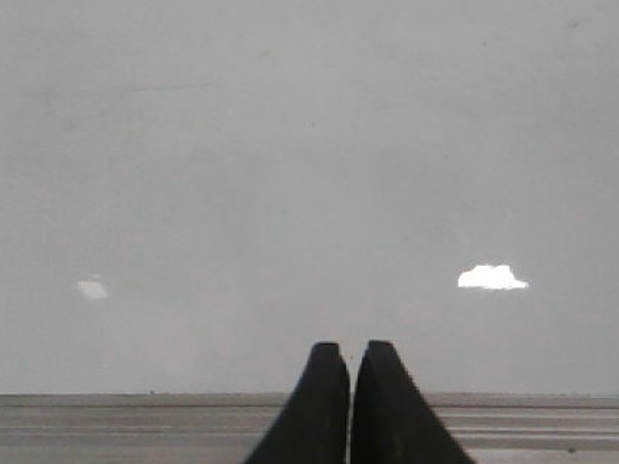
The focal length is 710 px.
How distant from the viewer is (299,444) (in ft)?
0.272

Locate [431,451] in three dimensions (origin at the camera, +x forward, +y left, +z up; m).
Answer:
(0.082, -0.014, -0.025)

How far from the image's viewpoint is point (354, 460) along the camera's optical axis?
0.102 metres

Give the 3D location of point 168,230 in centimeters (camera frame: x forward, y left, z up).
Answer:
(17.4, 3.4, 0.0)

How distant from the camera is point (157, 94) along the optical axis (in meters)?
0.180

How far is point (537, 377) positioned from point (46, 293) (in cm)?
11.7

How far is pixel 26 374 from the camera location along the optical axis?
0.175 m

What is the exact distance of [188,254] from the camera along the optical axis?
6.76 inches

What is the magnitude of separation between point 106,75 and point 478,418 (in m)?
0.123

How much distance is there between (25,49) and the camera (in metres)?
0.186

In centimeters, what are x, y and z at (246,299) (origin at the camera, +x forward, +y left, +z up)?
(16.8, 1.5, -1.6)

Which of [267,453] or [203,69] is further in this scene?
[203,69]

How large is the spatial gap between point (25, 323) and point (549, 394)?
4.84 inches

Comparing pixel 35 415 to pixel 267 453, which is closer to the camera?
pixel 267 453

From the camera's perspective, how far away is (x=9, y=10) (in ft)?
0.613

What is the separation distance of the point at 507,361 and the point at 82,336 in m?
0.099

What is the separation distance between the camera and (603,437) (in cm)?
15.2

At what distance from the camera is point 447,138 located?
17.4 centimetres

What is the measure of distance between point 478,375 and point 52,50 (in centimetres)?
13.3

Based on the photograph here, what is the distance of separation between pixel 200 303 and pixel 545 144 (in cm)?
9.3
